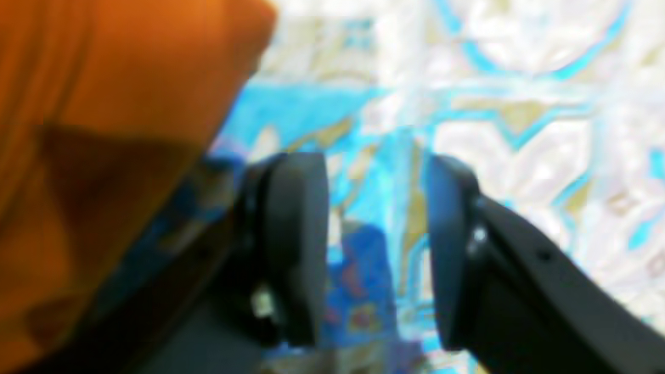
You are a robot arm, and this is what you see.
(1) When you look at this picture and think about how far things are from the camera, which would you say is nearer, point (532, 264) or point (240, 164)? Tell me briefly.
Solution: Point (532, 264) is in front.
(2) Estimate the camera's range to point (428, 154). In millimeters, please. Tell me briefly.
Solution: Point (428, 154) sits about 157 mm away.
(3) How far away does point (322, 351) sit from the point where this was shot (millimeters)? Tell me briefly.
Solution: It's roughly 157 mm from the lens.
